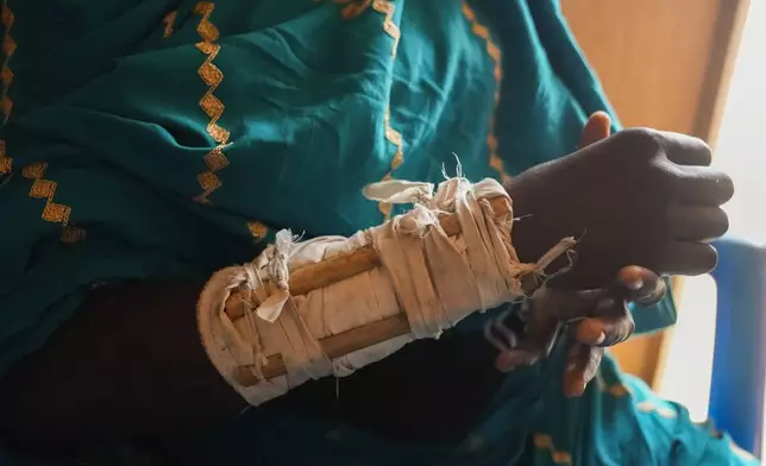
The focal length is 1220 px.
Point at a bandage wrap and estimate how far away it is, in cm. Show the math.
Position in the image: (369, 294)
Edges: (208, 347), (572, 240)
Span in the image = sqrt((572 - 208)^2 + (347 - 240)^2) = 379 px
Real span: about 19.0 cm
Distance = focal length * real span / span in the image = 1220 * 19.0 / 379 = 61.2 cm
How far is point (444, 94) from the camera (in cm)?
73.8
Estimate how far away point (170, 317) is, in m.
0.62
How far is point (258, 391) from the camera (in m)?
0.63
